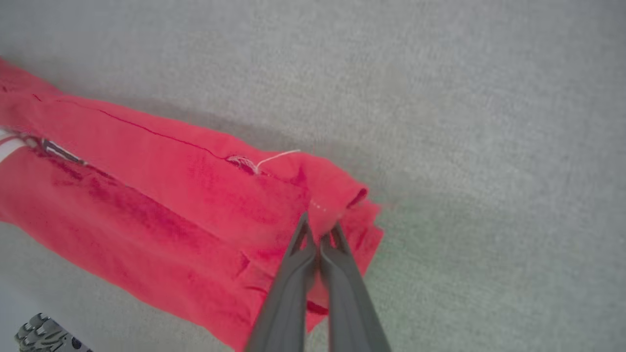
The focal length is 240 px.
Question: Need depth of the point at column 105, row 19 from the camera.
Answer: 21.4 cm

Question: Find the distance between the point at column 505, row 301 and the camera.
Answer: 13.6 cm

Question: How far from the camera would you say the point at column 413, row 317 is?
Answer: 14.2 cm

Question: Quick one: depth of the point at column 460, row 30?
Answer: 16.6 cm

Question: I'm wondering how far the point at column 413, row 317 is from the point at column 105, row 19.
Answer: 35.0 cm

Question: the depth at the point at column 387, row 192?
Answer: 15.2 cm

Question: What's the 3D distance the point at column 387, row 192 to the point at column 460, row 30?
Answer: 12.8 cm

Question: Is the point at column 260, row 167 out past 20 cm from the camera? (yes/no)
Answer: No

